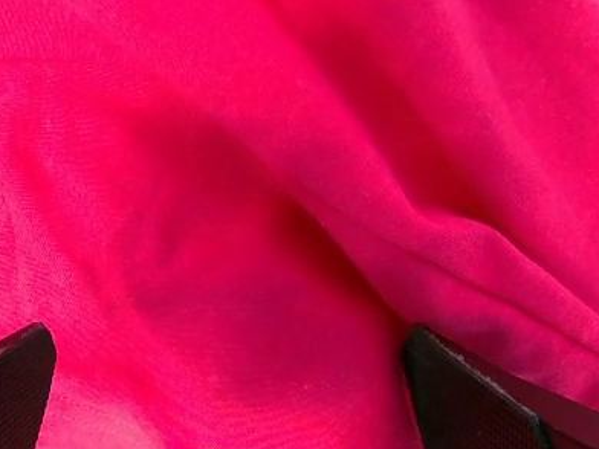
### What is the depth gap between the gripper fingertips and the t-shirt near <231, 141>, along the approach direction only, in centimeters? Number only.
2.9

